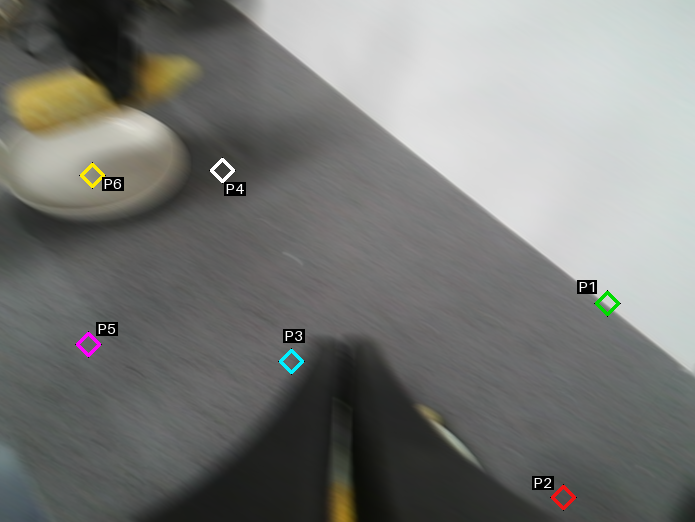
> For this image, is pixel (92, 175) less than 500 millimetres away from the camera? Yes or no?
no
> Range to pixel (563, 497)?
493 millimetres
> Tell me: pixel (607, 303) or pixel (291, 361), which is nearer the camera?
pixel (291, 361)
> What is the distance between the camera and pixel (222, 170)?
684 millimetres
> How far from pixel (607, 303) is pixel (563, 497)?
260 millimetres
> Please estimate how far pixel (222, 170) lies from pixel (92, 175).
147 millimetres
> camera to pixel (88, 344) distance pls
493 millimetres
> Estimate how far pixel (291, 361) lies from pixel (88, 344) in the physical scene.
185 millimetres
